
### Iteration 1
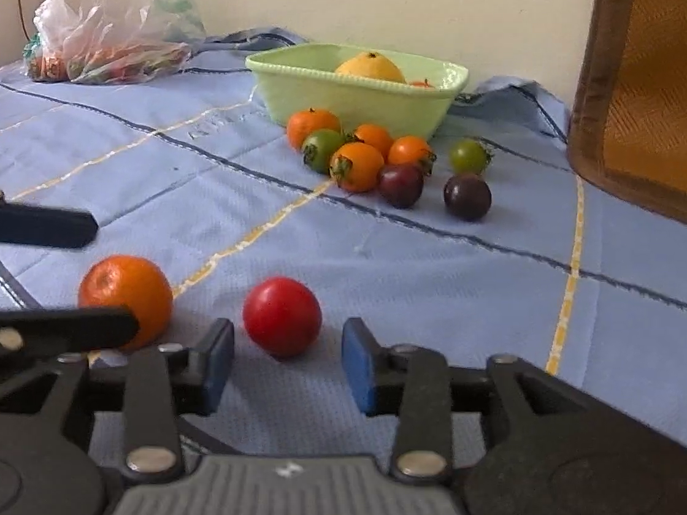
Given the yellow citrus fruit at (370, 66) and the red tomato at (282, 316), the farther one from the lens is the yellow citrus fruit.

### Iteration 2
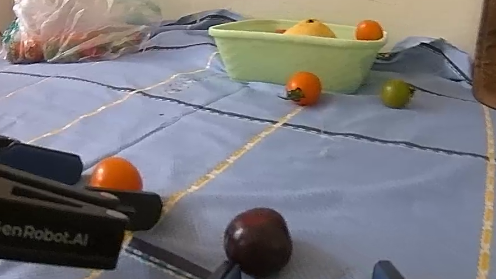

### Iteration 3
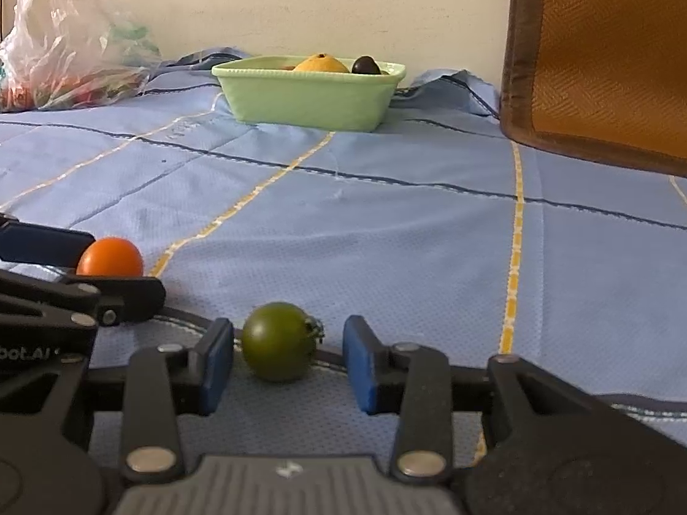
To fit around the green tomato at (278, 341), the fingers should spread 2.4 cm.
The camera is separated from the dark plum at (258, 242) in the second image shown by 16.1 cm.
